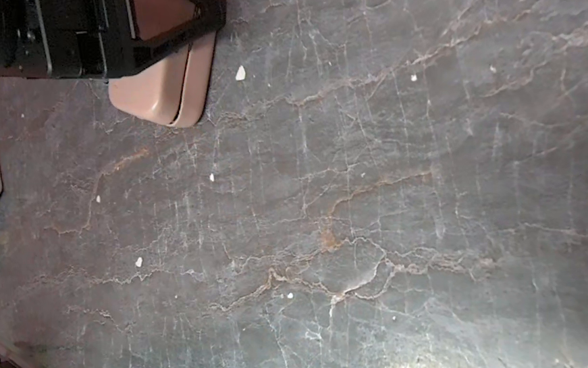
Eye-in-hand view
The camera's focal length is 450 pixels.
Looking at this photo, would you say the spot at (387, 35) is nearer to the camera than the spot at (541, 290)? True or false?
false

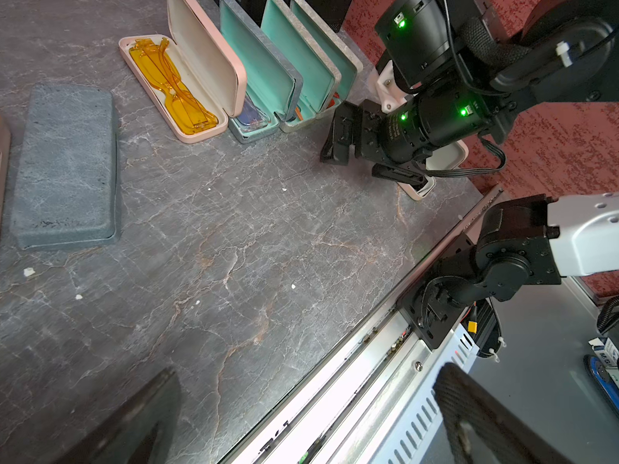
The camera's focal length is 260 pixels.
Looking at this photo, would you say the spot at (358, 276) is nearer to the camera than the spot at (53, 150)? True or false?
false

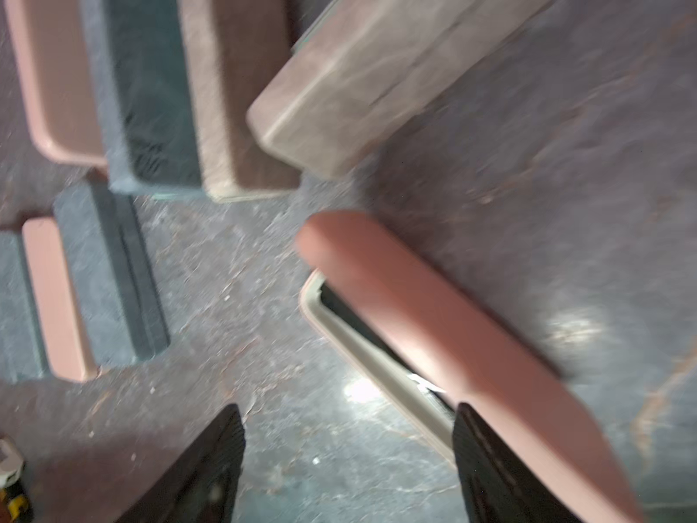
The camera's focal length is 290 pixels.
Looking at this photo, would you say the spot at (623, 194) is nearer to the camera than the spot at (208, 326)? True or false?
true

